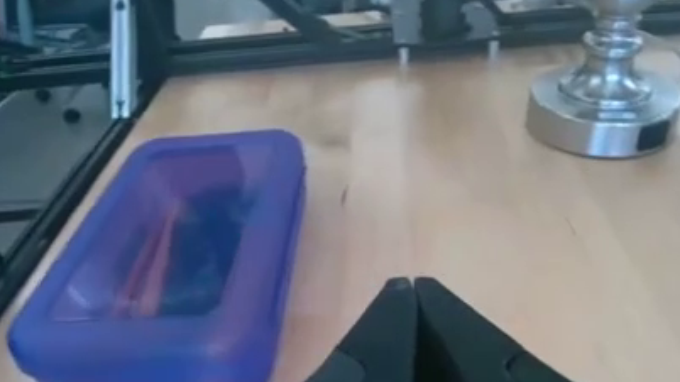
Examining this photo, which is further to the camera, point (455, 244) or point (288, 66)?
point (288, 66)

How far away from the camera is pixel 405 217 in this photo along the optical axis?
0.408 metres

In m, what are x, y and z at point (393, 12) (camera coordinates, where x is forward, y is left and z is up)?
(0.670, -0.065, 0.215)

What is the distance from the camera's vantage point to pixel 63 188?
494mm

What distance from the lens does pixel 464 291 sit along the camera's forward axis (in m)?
0.338

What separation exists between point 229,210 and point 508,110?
0.925 feet

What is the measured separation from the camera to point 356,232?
399 mm

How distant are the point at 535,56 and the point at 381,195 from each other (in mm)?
308

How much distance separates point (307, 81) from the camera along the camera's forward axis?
2.076 ft

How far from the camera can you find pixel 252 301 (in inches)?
10.96

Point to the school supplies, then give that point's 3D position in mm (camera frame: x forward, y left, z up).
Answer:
(170, 247), at (397, 121, -41)

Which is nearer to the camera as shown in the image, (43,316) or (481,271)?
(43,316)

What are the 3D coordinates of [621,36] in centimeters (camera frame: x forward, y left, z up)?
(43.2, -22.5, 12.3)

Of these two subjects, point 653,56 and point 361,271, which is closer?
point 361,271

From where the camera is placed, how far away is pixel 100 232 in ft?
1.113

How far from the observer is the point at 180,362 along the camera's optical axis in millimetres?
261

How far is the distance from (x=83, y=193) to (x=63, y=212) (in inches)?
1.34

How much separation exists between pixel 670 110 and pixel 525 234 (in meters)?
0.176
